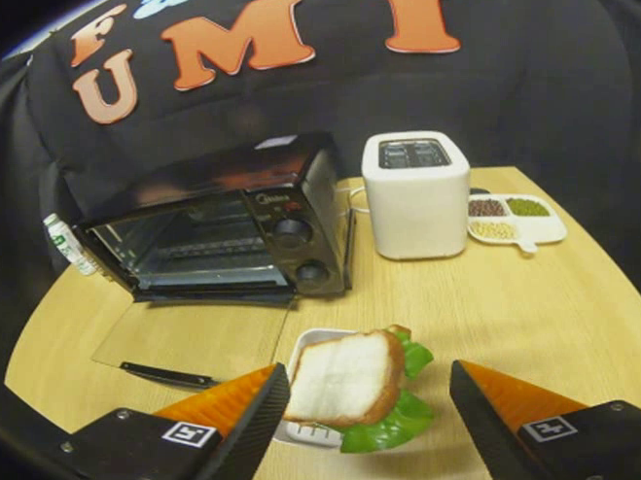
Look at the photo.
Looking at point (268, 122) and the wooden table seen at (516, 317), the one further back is point (268, 122).
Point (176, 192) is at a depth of 33.4 centimeters.
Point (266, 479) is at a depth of 20.1 centimeters.
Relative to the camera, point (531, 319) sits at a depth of 27.2 centimeters.
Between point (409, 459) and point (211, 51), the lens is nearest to point (409, 459).
